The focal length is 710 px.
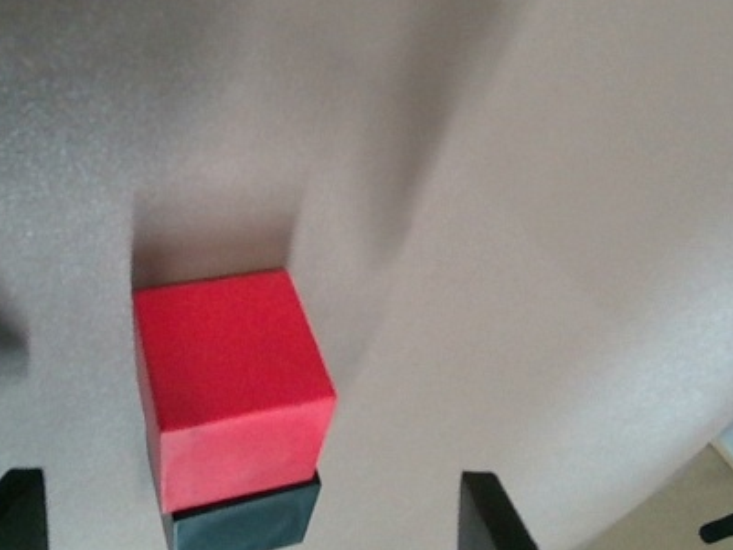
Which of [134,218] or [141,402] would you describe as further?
[141,402]

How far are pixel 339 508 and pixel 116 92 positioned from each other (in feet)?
0.607

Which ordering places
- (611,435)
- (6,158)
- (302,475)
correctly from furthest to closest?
(611,435) > (302,475) > (6,158)

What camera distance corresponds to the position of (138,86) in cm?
10.6

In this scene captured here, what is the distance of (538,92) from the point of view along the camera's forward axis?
139 millimetres

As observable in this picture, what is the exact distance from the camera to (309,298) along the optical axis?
6.40 inches

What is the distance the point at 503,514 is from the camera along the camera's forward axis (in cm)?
13.4

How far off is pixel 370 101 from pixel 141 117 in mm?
40

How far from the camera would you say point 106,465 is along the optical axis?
0.181 meters

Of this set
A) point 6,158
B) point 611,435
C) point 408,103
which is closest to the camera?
point 6,158

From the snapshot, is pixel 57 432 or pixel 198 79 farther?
pixel 57 432

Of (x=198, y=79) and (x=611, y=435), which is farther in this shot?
(x=611, y=435)

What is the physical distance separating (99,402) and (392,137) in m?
0.091

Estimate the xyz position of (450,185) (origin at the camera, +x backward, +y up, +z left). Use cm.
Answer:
(-14.9, 1.9, -1.7)

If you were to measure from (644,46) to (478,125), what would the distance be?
0.036 m

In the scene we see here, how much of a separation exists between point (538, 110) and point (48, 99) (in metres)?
0.091

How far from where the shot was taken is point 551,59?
0.134 metres

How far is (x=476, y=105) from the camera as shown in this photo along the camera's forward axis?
0.136 m

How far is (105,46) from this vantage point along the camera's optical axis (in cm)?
10.0

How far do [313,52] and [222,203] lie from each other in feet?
0.111

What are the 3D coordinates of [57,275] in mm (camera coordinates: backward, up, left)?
(-128, 0, 58)

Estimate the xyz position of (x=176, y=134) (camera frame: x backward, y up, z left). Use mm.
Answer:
(-115, 24, 32)

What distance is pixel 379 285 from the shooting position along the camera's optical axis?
0.166 metres
